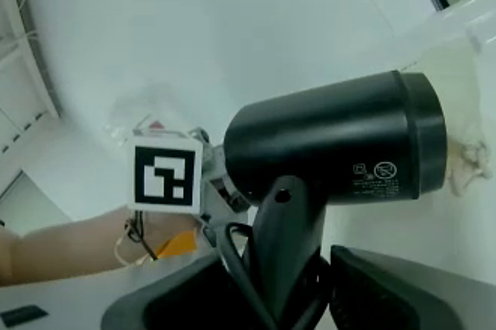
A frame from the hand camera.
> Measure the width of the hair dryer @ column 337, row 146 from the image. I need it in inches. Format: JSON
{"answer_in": 2.5}
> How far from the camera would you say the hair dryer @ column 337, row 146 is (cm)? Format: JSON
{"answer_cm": 10.9}
